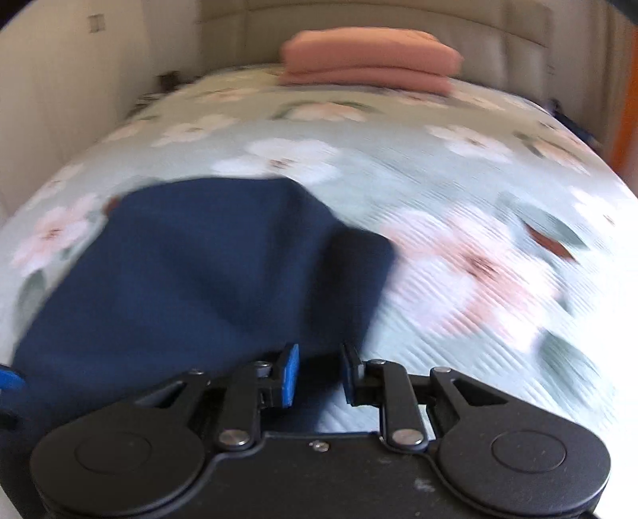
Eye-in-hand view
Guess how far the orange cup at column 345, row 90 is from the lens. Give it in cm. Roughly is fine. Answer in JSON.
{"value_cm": null}
Point to the garment, then give the depth in cm. Answer in JSON.
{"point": [191, 272], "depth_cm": 15}
Estimate, in the real 3D scene, the distance from the spot at pixel column 117, row 354 to the spot at pixel column 144, row 307. Give it in cm. Roughly is fine. Answer in JSON.
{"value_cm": 3}
